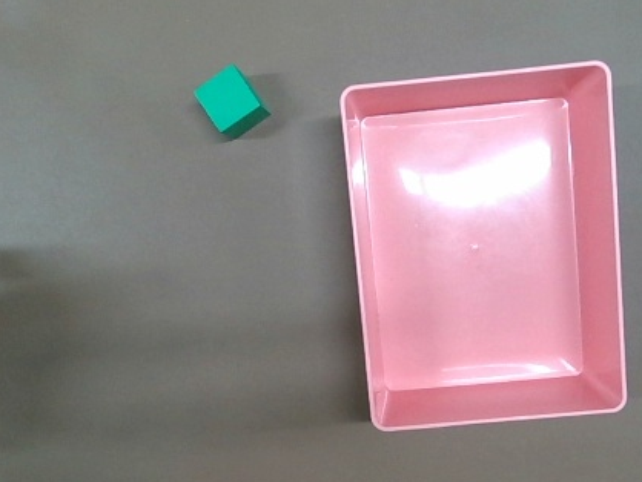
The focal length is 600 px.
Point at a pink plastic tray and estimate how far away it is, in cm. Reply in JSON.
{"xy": [596, 232], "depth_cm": 58.1}
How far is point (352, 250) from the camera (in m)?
0.65
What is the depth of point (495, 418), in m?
0.57
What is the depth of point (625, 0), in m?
0.61
